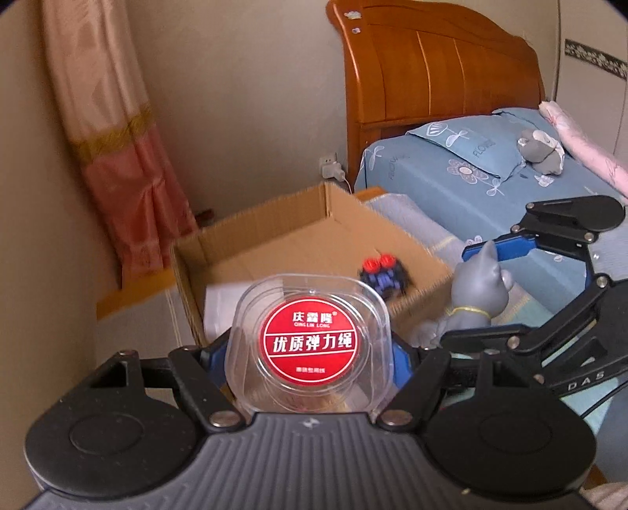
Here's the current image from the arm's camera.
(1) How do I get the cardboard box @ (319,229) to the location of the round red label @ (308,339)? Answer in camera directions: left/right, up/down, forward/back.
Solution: 0.014 m left / 0.082 m down / 0.333 m back
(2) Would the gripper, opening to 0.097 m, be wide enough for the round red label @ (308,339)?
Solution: yes
